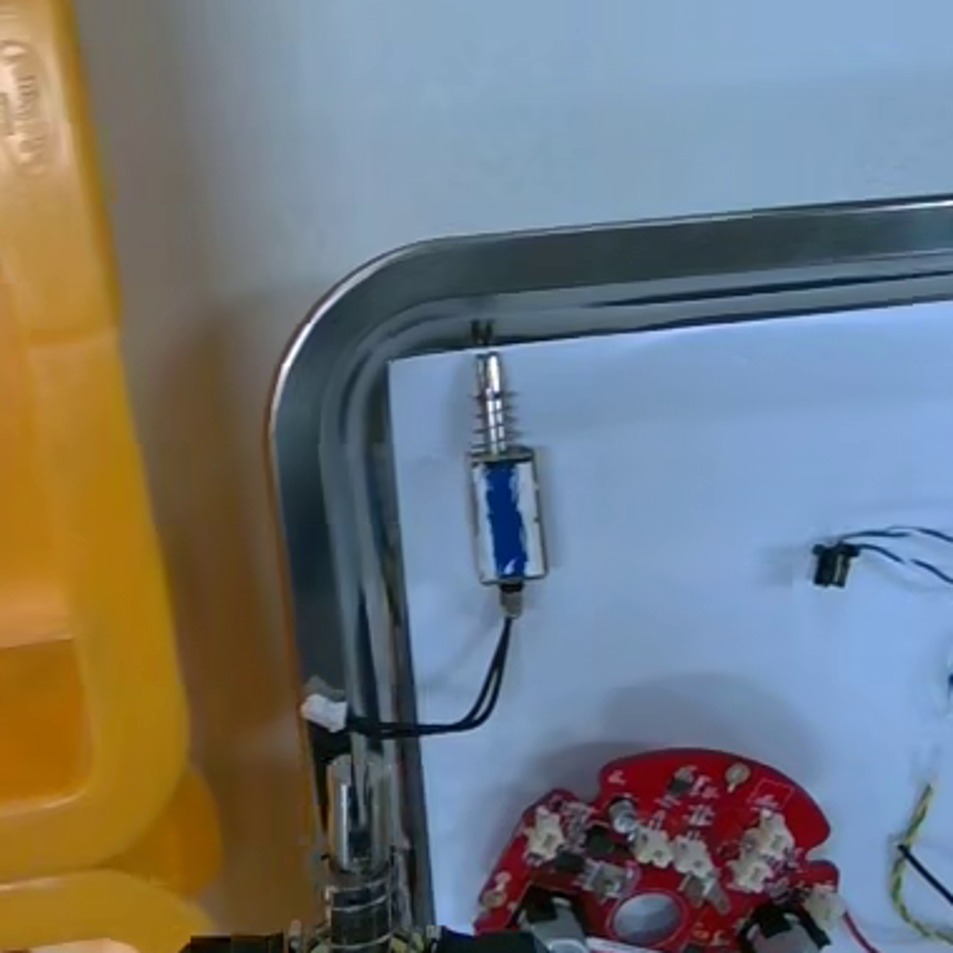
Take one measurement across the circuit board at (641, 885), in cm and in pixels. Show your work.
Actual span ≈ 8.7 cm
Edge pixels: (479, 912), (811, 857)
Span in the image = √((811 - 479)² + (912 - 857)²) = 337 px
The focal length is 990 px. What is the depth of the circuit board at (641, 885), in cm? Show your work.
Depth = focal length × actual span / span in the image = 990 × 8.7 / 337 = 25.6 cm
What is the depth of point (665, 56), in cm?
21.7
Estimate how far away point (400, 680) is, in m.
0.241
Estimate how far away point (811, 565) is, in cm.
24.8
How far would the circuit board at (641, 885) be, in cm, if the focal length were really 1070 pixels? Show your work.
Depth = focal length × actual span / span in the image = 1070 × 8.7 / 337 = 27.6 cm
